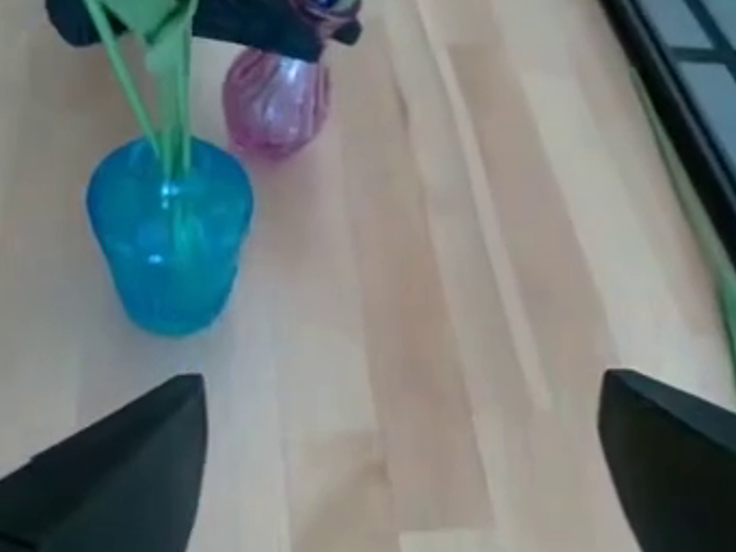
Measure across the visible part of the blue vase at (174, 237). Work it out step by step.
Actual size ≈ 6.0 cm
Opposite edges: (98, 237), (244, 237)
Apparent size = 244 - 98 = 146 px
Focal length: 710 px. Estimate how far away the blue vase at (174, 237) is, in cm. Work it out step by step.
Distance from the camera = focal length × actual size / apparent size = 710 × 6.0 / 146 = 29.2 cm
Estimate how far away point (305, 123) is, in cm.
38.1
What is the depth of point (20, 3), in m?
0.47
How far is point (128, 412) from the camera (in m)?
0.09
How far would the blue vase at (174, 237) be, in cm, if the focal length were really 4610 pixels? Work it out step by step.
Distance from the camera = focal length × actual size / apparent size = 4610 × 6.0 / 146 = 189.5 cm
